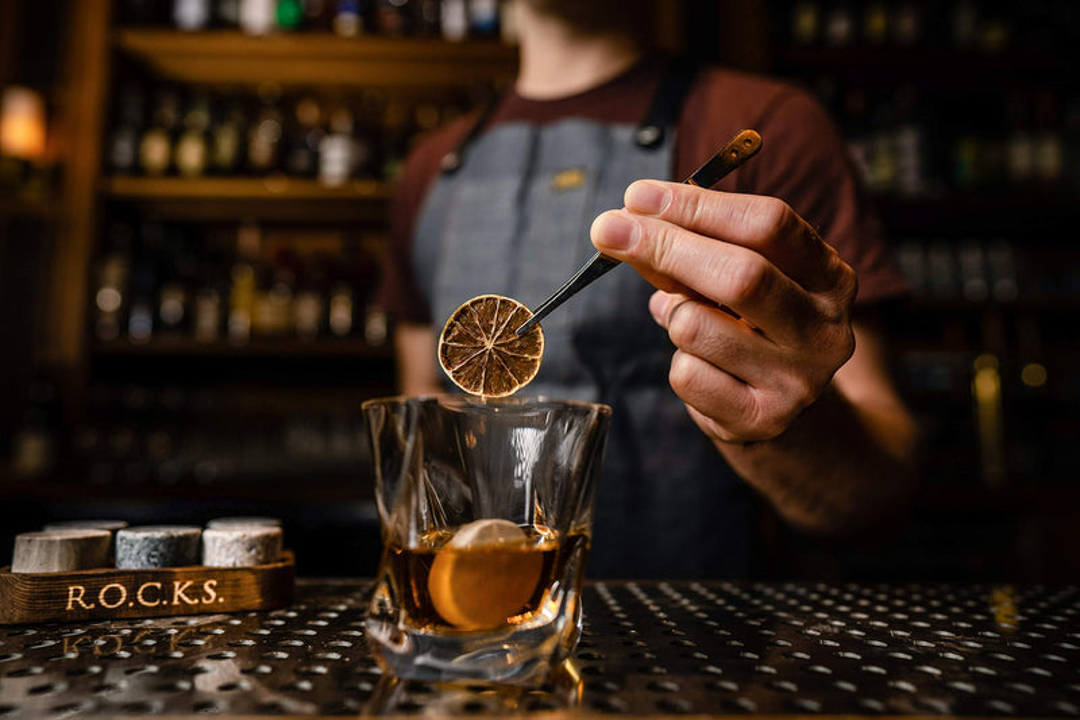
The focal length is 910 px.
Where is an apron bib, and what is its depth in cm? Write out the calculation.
Pixel: (591, 331)
Edges: (494, 129), (701, 574)
Size in the image = sqrt((701 - 494)**2 + (574 - 129)**2) = 491 px
Real size ~ 36.6 cm
Depth = focal length * real size / size in the image = 910 * 36.6 / 491 = 67.8 cm
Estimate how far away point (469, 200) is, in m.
0.743
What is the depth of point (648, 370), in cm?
66.7
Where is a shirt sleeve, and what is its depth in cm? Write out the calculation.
Pixel: (791, 166)
Edges: (702, 74), (905, 283)
Size in the image = sqrt((905 - 702)**2 + (283 - 74)**2) = 291 px
Real size ~ 20.1 cm
Depth = focal length * real size / size in the image = 910 * 20.1 / 291 = 62.9 cm
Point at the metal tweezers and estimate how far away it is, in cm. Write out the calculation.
Pixel: (698, 178)
Edges: (517, 332), (760, 135)
Size in the image = sqrt((760 - 517)**2 + (332 - 135)**2) = 313 px
Real size ~ 13.3 cm
Depth = focal length * real size / size in the image = 910 * 13.3 / 313 = 38.7 cm
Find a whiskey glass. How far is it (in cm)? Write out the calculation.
Pixel: (482, 532)
Edges: (461, 678), (498, 400)
Size in the image = sqrt((498 - 461)**2 + (678 - 400)**2) = 280 px
Real size ~ 10.8 cm
Depth = focal length * real size / size in the image = 910 * 10.8 / 280 = 35.1 cm
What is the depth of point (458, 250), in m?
0.731
